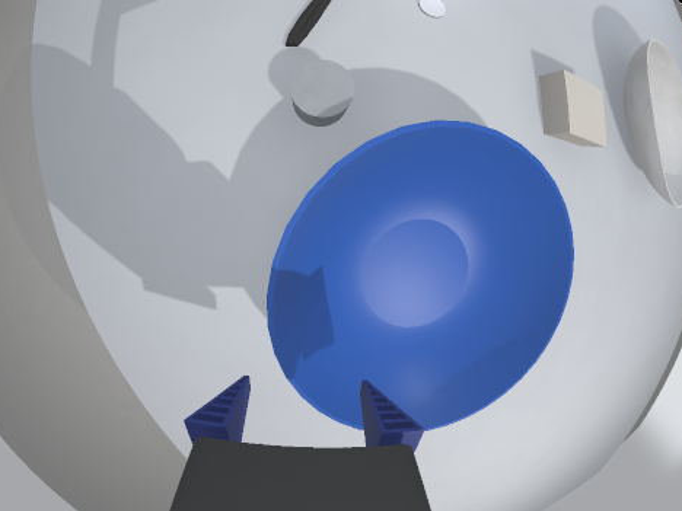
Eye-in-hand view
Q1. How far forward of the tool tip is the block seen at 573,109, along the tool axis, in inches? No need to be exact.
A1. 1 in.

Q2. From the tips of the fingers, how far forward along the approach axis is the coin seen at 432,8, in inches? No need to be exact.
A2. 2 in.

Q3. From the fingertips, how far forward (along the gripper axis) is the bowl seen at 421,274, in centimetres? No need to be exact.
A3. 5 cm.

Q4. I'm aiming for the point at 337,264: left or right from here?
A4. Right.

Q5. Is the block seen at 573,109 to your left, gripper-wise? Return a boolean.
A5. False

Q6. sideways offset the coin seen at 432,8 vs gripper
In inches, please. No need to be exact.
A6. Right by 3 in.

